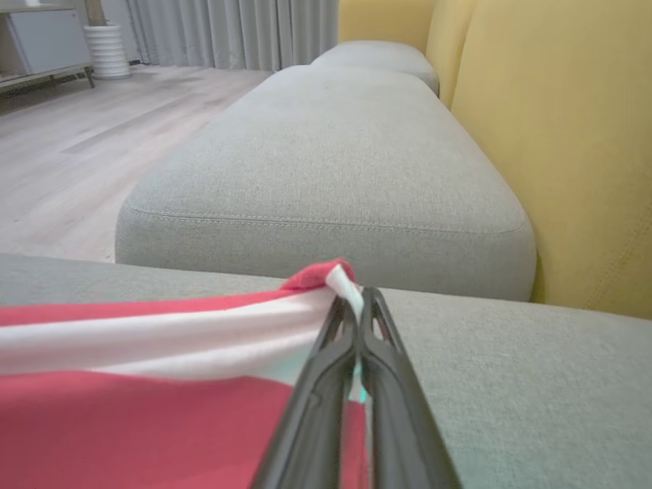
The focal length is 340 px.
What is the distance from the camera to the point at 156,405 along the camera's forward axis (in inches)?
6.04

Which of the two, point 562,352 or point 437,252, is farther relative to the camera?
point 437,252

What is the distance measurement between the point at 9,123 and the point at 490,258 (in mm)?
2426

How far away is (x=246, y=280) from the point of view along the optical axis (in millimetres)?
280

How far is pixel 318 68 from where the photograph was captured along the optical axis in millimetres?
1109

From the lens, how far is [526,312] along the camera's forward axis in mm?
245

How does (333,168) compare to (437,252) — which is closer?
(437,252)

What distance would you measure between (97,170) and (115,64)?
6.331 ft

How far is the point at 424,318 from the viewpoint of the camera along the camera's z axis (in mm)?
223

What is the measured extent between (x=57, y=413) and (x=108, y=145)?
1722 millimetres

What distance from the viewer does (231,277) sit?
287mm

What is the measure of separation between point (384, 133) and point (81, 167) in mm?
1308

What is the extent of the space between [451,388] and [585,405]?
7.5 centimetres

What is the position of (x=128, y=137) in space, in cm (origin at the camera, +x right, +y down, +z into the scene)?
(-91.6, -49.4, 166.7)

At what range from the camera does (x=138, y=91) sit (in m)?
2.460

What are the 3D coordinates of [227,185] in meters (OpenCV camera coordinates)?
(-0.120, -0.072, 0.434)

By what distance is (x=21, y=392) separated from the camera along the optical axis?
0.153m

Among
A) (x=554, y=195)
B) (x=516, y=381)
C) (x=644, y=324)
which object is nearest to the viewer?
(x=516, y=381)

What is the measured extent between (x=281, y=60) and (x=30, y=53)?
184.6 cm

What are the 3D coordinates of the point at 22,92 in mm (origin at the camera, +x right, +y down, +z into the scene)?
(-2082, -1048, 2467)

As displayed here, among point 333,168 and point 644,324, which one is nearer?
point 644,324

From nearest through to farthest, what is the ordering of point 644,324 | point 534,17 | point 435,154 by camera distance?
point 644,324 < point 435,154 < point 534,17

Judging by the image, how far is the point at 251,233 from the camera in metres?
0.406
